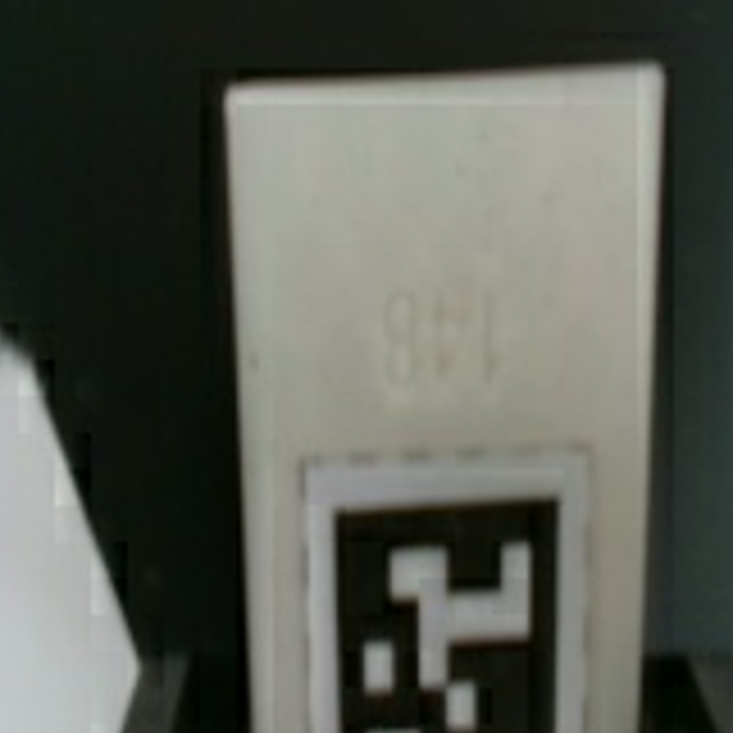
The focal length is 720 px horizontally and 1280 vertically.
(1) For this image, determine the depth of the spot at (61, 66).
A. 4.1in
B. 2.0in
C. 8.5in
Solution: A.
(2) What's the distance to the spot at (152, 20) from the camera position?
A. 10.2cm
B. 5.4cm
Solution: A.
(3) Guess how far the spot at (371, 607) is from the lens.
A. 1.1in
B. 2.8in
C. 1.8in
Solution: B.
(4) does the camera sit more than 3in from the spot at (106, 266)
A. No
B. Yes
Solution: B.
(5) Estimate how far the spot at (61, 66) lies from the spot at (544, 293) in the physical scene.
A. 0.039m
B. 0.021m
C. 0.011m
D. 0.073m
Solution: D.
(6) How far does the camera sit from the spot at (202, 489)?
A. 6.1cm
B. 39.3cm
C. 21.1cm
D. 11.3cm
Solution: D.
